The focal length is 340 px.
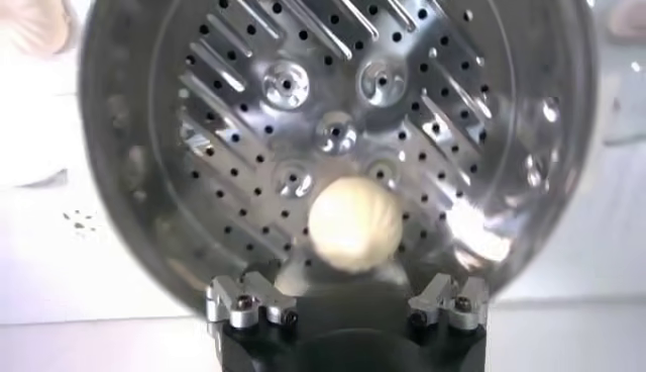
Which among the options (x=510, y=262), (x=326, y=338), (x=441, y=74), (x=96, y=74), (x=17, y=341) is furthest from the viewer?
(x=17, y=341)

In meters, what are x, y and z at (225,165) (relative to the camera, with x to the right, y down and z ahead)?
(-0.083, -0.020, 0.275)

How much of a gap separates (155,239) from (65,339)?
374 mm

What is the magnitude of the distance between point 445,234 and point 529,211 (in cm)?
7.7

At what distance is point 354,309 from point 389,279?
0.415 feet

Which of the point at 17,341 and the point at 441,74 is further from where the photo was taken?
the point at 17,341

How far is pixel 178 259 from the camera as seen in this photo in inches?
9.45

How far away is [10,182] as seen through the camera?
0.406 metres

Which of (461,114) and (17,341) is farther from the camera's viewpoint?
(17,341)

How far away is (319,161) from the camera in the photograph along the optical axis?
0.914ft

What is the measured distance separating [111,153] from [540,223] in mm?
281

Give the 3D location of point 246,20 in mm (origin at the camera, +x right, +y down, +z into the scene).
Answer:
(-57, -121, 239)

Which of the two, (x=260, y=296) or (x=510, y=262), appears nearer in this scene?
(x=260, y=296)

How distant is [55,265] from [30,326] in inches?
4.43

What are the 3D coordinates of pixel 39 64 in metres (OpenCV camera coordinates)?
(-0.317, -0.139, 0.367)

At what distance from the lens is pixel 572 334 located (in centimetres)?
46.6

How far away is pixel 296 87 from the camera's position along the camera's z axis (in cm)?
25.7

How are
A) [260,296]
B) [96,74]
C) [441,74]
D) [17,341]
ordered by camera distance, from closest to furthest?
[260,296]
[96,74]
[441,74]
[17,341]

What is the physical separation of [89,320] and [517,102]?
604 mm

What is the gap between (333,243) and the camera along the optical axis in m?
0.254

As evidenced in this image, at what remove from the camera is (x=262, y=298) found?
0.157 m

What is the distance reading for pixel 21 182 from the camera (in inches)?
15.93

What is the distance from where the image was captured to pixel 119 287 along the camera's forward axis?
1.539 feet
